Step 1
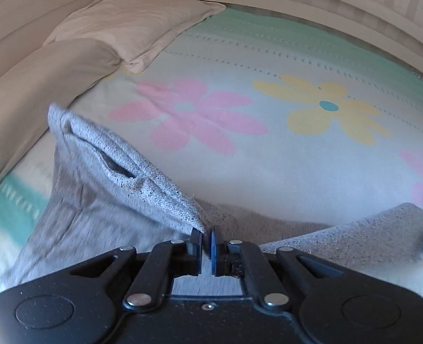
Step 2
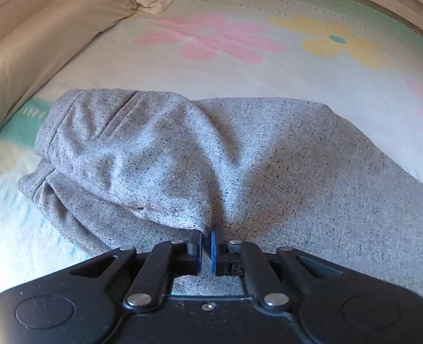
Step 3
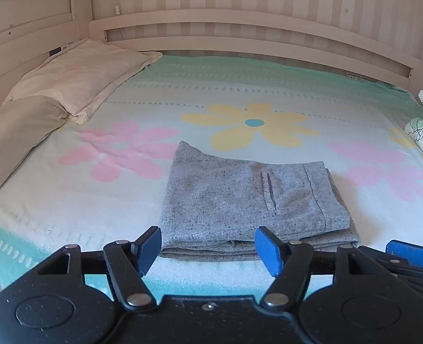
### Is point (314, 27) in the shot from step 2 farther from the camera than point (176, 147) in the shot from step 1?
yes

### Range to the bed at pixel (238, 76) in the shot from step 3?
approx. 0.892 m

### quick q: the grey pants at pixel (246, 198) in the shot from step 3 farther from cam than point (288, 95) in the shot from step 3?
no

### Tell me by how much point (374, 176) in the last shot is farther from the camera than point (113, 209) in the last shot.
approx. 0.074 m

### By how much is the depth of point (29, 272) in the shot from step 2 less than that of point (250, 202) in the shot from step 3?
0.176 m

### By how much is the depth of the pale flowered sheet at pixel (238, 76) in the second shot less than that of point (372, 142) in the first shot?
0.091 m

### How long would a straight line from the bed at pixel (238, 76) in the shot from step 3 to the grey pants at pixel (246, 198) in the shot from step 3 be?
approx. 0.685 m

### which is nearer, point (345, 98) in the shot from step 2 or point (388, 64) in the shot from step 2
point (345, 98) in the shot from step 2

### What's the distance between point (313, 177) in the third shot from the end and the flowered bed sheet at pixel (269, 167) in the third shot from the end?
approx. 0.082 m

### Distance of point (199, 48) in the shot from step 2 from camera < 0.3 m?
no

